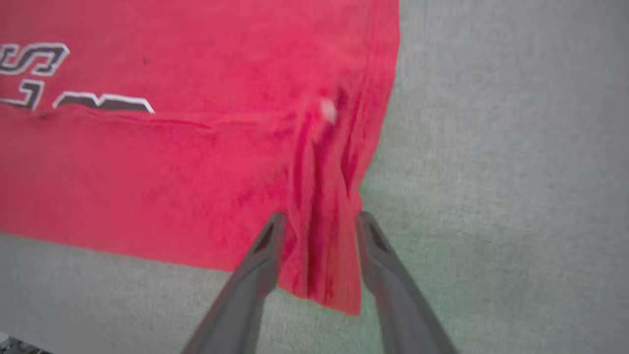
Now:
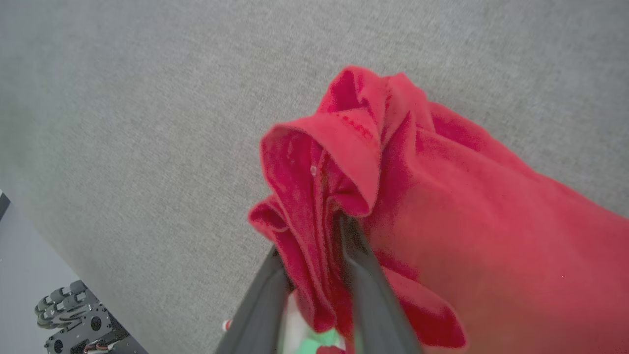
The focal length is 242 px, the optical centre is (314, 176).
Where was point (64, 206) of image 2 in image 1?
out of view
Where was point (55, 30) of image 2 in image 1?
out of view
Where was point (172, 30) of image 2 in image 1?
out of view
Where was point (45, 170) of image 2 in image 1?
out of view
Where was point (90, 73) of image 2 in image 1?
out of view
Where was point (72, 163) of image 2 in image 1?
out of view
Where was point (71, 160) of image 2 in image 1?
out of view
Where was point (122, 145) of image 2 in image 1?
out of view
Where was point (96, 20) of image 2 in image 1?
out of view
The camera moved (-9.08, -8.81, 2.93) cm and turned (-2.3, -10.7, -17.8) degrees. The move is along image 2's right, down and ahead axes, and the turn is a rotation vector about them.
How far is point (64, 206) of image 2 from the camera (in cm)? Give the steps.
Same point in image 1: out of view, so can't triangulate
Depth ≈ 20.3 cm
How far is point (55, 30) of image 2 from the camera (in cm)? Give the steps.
Same point in image 1: out of view, so can't triangulate
Depth ≈ 22.8 cm
